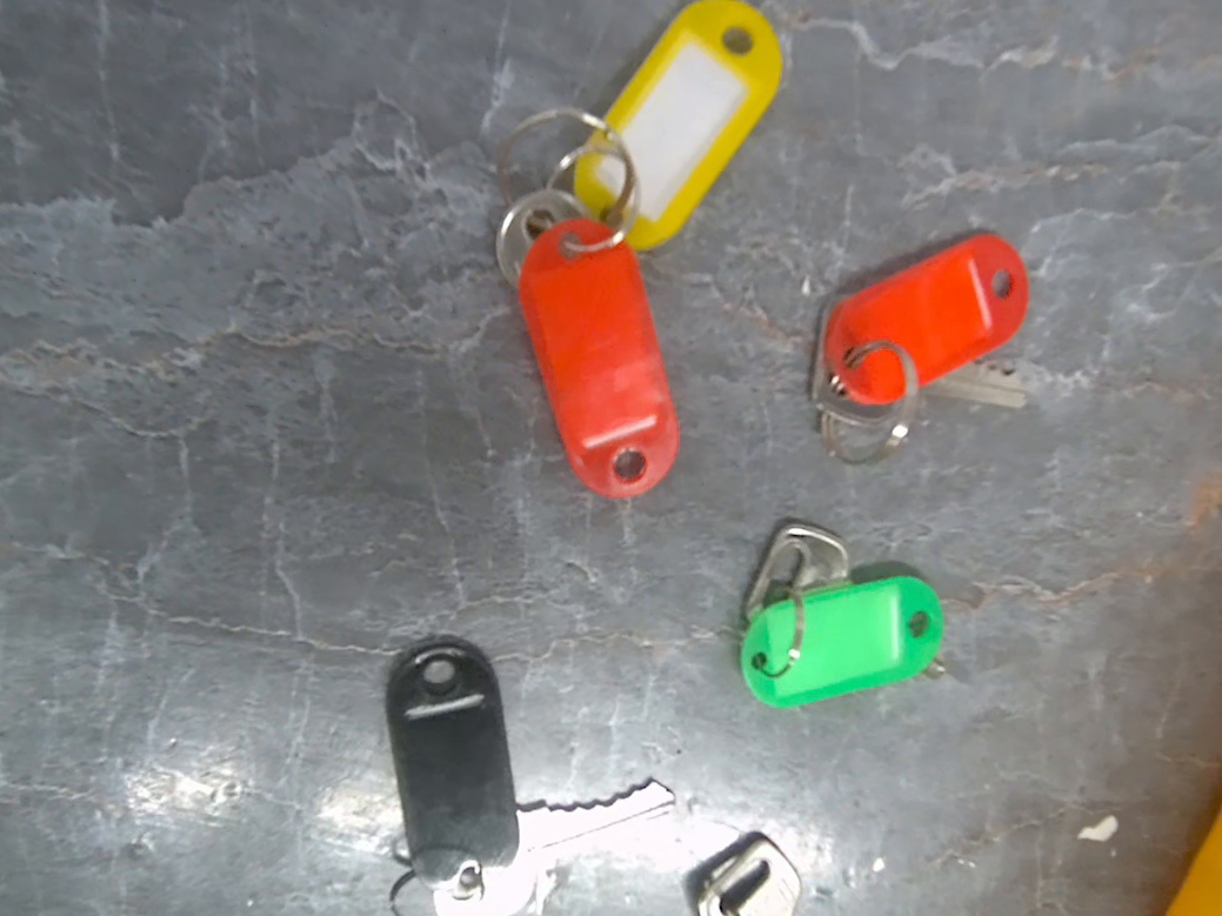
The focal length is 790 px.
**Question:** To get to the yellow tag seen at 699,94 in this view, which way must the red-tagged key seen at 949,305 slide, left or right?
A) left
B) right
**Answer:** A

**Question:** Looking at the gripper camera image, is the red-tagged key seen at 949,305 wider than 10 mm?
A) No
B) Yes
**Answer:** B

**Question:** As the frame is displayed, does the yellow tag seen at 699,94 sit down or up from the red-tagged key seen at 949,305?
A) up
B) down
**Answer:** A

